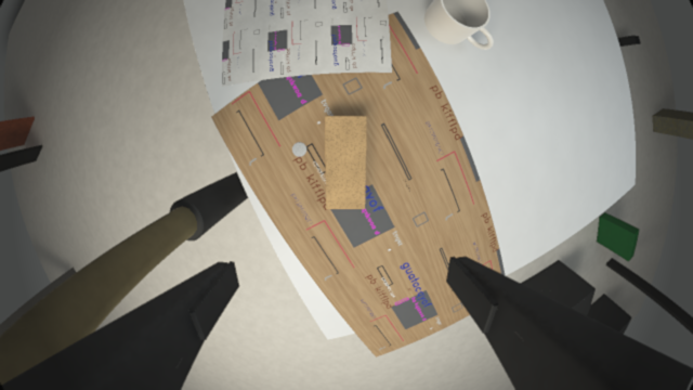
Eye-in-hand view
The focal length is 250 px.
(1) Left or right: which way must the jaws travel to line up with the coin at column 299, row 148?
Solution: Left.
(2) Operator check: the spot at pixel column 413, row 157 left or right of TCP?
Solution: Right.
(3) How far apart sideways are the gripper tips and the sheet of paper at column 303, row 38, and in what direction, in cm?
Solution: Left 6.2 centimeters.
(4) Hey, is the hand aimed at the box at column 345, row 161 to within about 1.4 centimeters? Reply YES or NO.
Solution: NO.
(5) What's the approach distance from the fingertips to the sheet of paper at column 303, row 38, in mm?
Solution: Approx. 313 millimeters.
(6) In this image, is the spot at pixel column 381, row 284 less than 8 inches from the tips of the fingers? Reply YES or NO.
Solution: NO.
